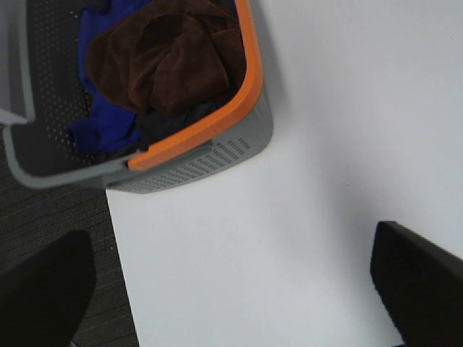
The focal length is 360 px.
From the end effector fingertips to the blue cloth @ [101, 134] it is 39.5 centimeters.
From the end effector fingertips to the grey basket @ [251, 83] it is 20.0 centimeters.
From the end effector fingertips to the towel @ [167, 61] it is 34.2 centimeters.
From the end effector fingertips to the darker cloth @ [179, 117] it is 32.9 centimeters.
